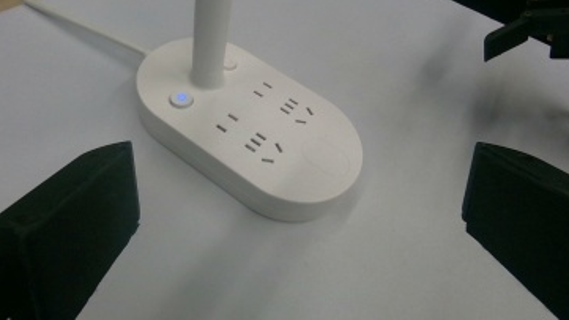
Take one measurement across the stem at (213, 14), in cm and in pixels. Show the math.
Physical size: about 2.1 cm
Edges: (195, 13), (230, 15)
Apparent size = sqrt((230 - 195)^2 + (15 - 13)^2) = 35 px
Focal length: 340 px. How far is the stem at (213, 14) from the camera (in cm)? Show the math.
Distance = focal length * physical size / apparent size = 340 * 2.1 / 35 = 20.4 cm
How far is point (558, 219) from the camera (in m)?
0.065
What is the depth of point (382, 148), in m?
0.291
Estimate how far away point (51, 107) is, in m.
0.250
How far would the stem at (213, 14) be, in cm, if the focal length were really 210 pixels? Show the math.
Distance = focal length * physical size / apparent size = 210 * 2.1 / 35 = 12.6 cm
